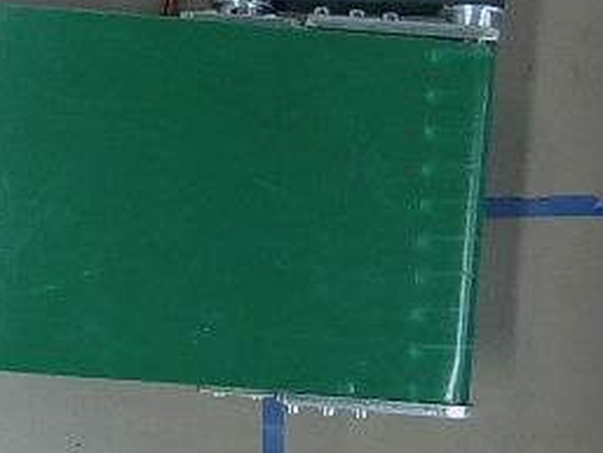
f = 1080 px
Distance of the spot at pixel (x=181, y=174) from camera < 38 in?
yes
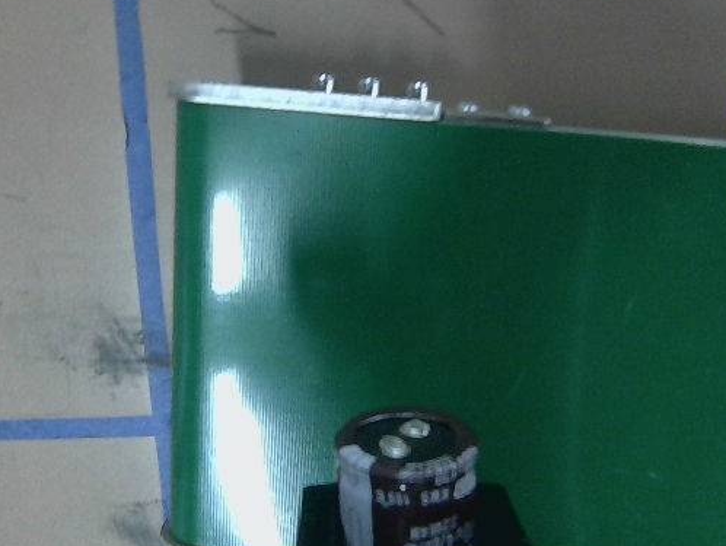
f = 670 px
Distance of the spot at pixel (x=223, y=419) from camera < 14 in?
yes
